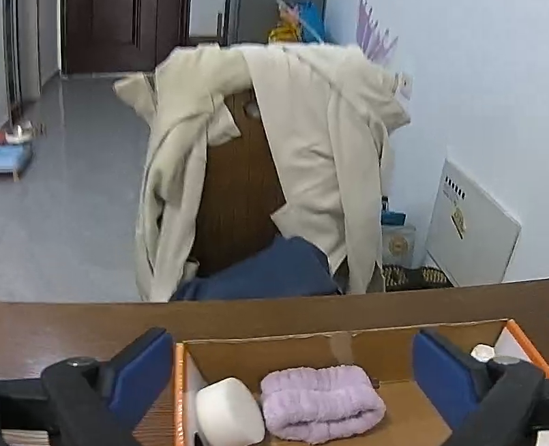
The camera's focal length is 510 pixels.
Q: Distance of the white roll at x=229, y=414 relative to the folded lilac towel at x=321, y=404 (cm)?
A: 8.1 cm
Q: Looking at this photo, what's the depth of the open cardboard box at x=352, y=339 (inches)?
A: 17.9 in
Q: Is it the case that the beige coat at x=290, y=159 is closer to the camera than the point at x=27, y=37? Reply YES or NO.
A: YES
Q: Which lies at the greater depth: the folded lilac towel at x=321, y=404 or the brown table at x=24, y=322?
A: The brown table
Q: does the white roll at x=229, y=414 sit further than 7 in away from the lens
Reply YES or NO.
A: YES
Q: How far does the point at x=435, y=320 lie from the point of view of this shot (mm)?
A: 578 mm
